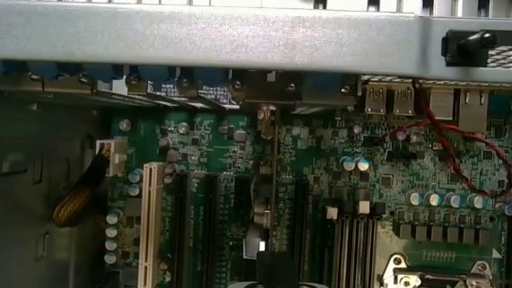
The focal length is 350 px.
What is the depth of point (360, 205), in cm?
22.4
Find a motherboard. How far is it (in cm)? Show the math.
Pixel: (368, 213)
Edges: (108, 196), (511, 218)
Size in pixels = sqrt((511 - 108)^2 + (218 - 196)^2) = 404 px
Physical size: about 27.7 cm
Distance = focal length * physical size / size in pixels = 350 * 27.7 / 404 = 24.0 cm
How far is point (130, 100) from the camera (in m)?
0.20
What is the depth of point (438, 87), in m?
0.21
